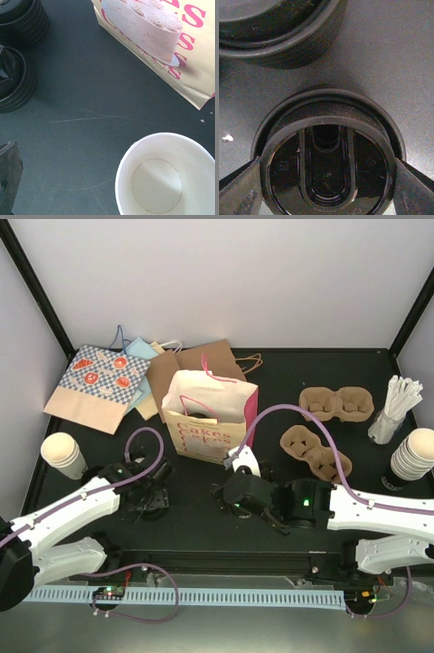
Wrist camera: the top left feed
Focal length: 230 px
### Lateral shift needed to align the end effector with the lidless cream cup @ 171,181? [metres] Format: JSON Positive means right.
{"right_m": 0.060}

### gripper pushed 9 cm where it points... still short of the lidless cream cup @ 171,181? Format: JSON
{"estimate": true}

